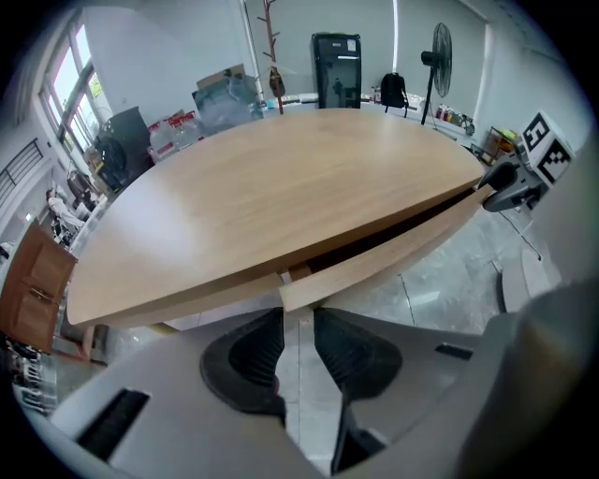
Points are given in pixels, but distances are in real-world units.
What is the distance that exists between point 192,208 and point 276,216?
0.087 meters

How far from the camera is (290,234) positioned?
79mm

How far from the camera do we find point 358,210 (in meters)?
0.085

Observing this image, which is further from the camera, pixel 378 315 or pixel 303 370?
pixel 378 315

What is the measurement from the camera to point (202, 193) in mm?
124

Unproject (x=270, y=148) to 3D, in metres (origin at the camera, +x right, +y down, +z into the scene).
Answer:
(-0.038, -0.122, 0.171)

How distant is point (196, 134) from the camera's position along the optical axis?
1.112 meters

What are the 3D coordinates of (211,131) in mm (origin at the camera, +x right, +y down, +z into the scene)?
(-891, -1116, 1127)

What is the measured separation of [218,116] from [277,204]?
166.9 cm

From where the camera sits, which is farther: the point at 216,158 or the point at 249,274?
the point at 216,158

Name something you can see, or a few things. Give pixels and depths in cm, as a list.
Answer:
- oval wooden worktop [281,188]: 10.7 cm

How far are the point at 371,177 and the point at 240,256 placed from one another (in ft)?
0.379

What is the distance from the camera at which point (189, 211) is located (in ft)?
0.355

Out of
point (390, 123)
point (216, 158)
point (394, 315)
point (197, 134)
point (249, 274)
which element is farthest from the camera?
point (197, 134)

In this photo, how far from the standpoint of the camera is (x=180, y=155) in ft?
0.951

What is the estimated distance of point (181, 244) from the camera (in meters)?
0.086

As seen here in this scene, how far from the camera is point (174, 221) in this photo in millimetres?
104

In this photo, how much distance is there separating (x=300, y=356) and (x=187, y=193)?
511mm
